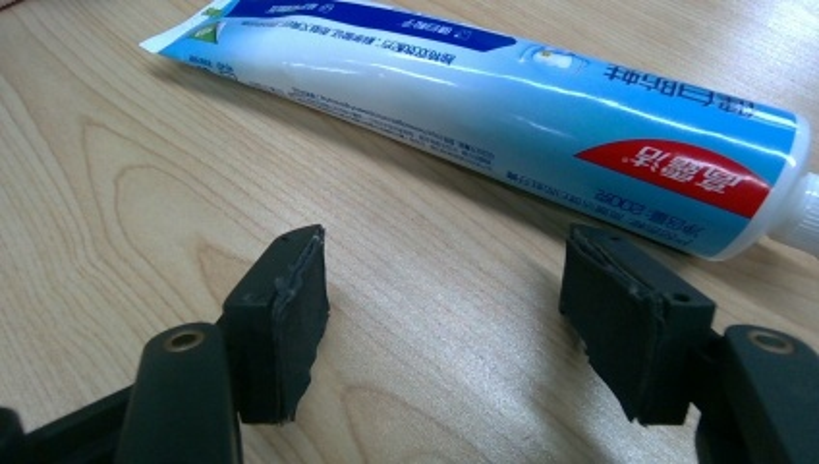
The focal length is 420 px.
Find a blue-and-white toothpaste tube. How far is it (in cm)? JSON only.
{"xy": [651, 151], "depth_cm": 9.3}
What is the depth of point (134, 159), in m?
0.134
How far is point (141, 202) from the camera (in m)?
0.126
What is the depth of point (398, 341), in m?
0.104
